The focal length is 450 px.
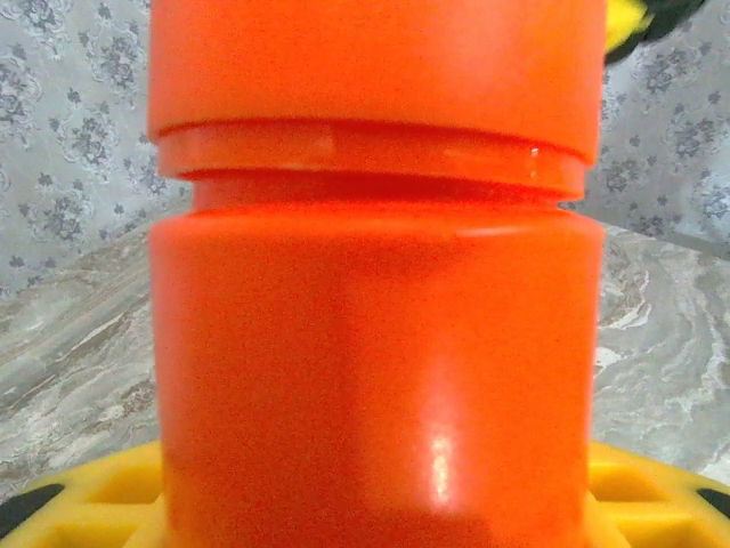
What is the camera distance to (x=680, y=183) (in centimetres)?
55.3

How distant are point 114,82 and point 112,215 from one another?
0.14m

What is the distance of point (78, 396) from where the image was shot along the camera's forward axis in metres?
0.34

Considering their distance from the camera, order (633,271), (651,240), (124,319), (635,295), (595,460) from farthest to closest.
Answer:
1. (651,240)
2. (633,271)
3. (635,295)
4. (124,319)
5. (595,460)

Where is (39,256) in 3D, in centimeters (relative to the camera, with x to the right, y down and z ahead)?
(-34.3, -1.9, 45.8)

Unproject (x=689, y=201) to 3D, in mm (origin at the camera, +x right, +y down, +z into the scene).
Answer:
(403, -92, 559)

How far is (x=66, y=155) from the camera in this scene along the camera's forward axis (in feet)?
1.48

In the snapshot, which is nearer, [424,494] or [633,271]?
[424,494]

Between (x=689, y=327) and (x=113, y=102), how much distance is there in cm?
62.6

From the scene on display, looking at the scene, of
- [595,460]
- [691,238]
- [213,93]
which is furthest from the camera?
[691,238]

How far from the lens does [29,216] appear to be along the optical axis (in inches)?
17.20

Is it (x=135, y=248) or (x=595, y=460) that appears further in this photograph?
(x=135, y=248)

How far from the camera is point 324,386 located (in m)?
0.05

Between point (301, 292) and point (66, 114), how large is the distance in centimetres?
51.5

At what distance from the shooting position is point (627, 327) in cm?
42.0

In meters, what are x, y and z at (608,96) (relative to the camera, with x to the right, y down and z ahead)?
(0.291, -0.218, 0.543)

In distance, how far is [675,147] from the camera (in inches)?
21.07

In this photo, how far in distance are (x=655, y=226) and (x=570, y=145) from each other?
25.82 inches

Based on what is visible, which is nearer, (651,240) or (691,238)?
(651,240)

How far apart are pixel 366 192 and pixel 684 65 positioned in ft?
1.98

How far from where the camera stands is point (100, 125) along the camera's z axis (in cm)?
46.9

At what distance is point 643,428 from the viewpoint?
339mm

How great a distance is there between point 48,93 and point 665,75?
646mm
